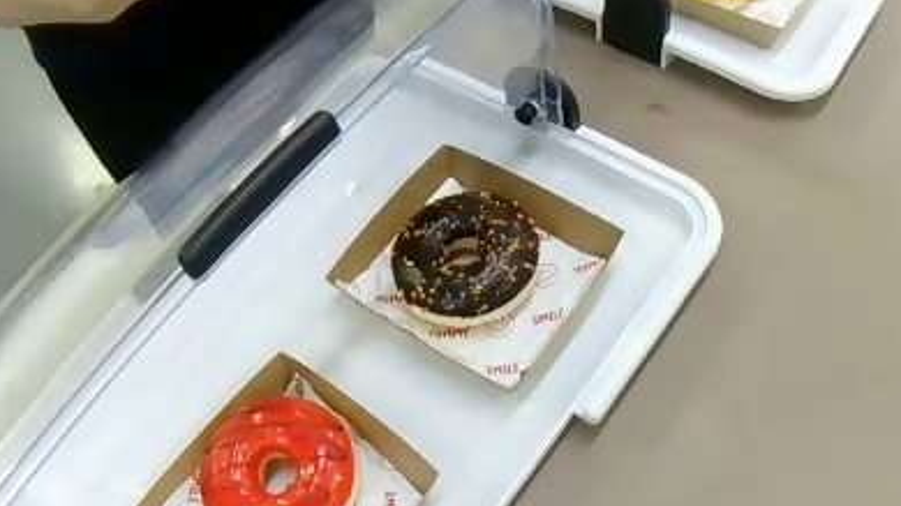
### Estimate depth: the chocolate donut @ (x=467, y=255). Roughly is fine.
52 centimeters

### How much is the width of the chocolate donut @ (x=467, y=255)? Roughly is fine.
9 centimeters

